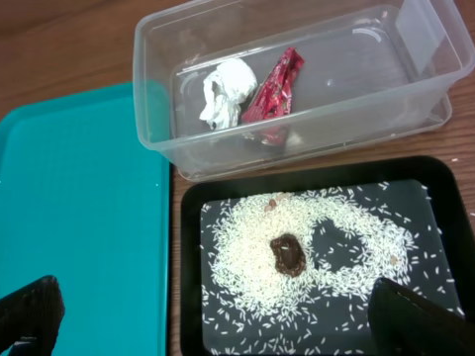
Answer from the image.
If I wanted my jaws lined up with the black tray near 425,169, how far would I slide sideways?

Right by 21.0 centimeters.

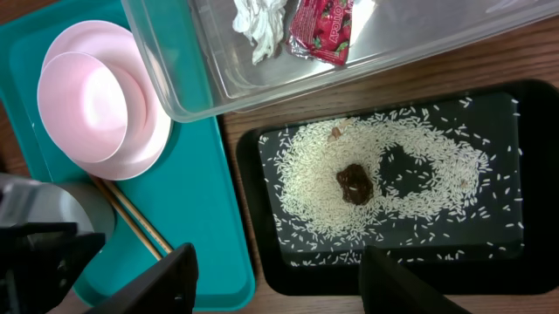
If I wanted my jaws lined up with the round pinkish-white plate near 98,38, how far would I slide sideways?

Left by 21.1 centimeters.

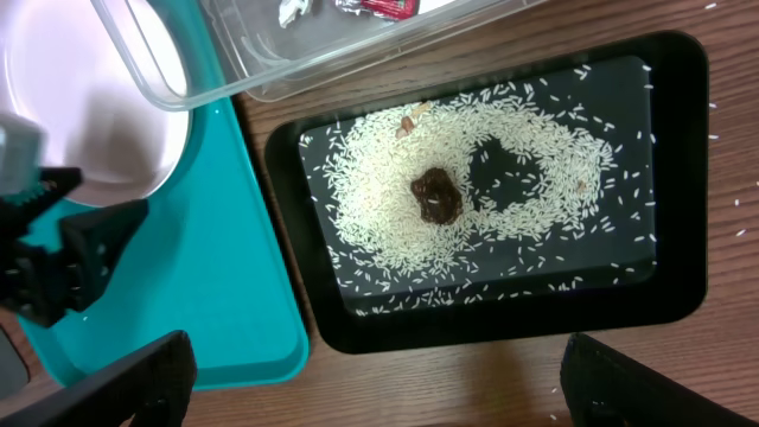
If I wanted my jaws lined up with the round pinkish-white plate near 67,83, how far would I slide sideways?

Left by 25.3 centimeters.

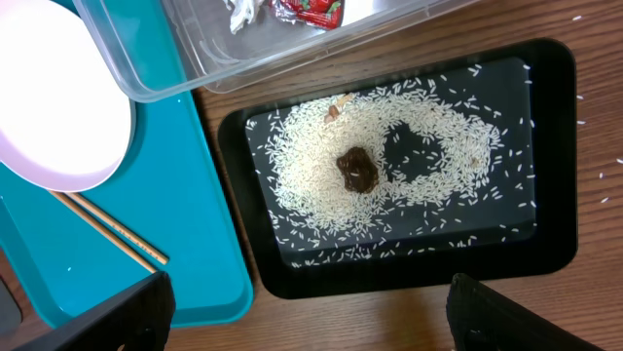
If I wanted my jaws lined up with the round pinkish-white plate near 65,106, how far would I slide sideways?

Left by 25.2 centimeters.

